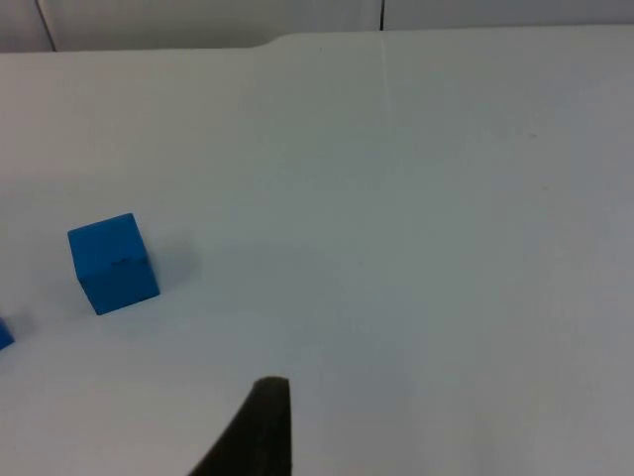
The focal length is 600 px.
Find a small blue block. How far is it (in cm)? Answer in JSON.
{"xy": [113, 268], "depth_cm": 43.5}
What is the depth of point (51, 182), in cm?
56.5
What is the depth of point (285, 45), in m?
0.716
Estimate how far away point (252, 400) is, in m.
0.105
